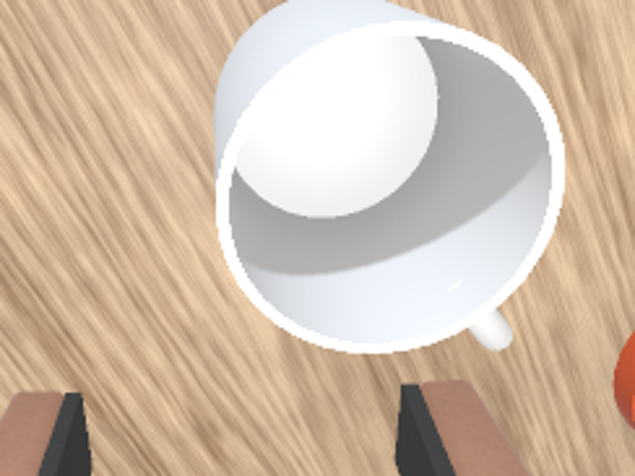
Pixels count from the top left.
- I'd like the distance from the camera to pixel (x=599, y=37).
- 28.1 cm
- Depth estimate for the mug @ (x=381, y=175), please.
- 28.4 cm
- What depth does the camera see pixel (x=409, y=22) at?
- 16.7 cm
